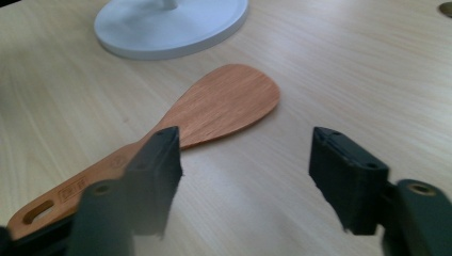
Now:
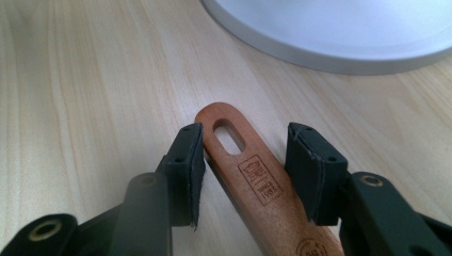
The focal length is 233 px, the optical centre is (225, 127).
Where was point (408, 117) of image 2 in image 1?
[209, 65]
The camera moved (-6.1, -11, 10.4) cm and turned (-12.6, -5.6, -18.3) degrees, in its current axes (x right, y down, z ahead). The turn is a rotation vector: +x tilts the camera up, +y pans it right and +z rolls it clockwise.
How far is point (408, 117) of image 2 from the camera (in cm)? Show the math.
Same point in image 1: (209, 65)
Lens distortion: small
With the camera's turn undone = (209, 65) rotated by (12.6, 5.6, 18.3) degrees = (262, 8)
Shift in x = 262 − 408 = -146 px
Pixels from centre = 262 − 225 = 37 px
Depth = (focal length × move right − pixels from centre × move ahead) ÷ shift = (233 × (-6.1) − 37 × 10.4) ÷ (-146) = (-1421.3 − 384.8) ÷ (-146) = -1806.1 ÷ (-146) = 12.4 cm
